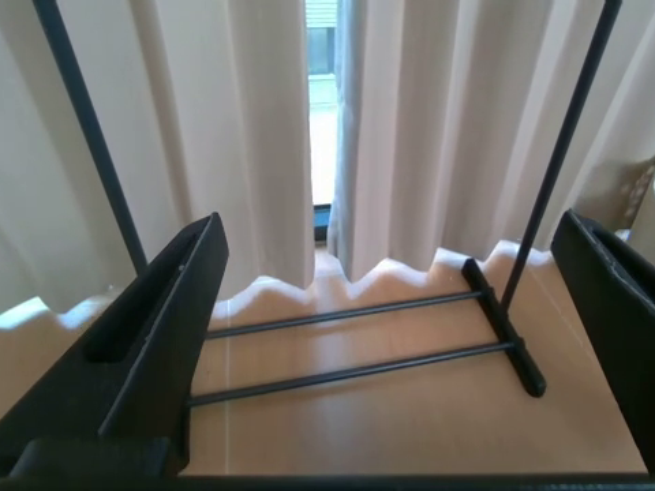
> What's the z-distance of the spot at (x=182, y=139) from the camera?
~0.842 m.
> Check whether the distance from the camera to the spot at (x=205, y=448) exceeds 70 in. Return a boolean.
False
